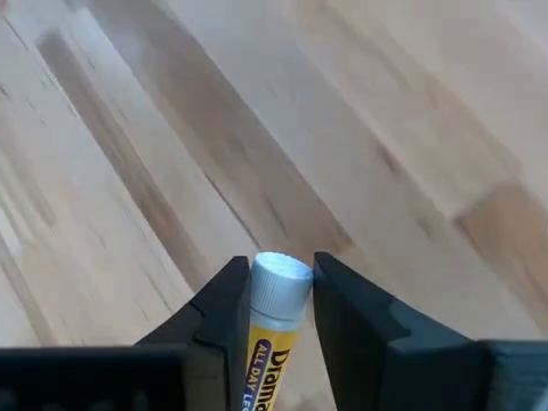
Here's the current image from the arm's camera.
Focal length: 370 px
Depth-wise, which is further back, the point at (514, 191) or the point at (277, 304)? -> point at (514, 191)
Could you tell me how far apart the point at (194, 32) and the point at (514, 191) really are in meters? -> 0.198
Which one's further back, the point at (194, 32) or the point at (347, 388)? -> point at (194, 32)
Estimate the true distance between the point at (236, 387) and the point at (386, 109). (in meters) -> 0.171
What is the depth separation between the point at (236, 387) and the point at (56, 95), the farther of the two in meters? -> 0.157
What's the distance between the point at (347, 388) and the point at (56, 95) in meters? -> 0.247
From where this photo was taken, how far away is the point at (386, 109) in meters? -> 0.204
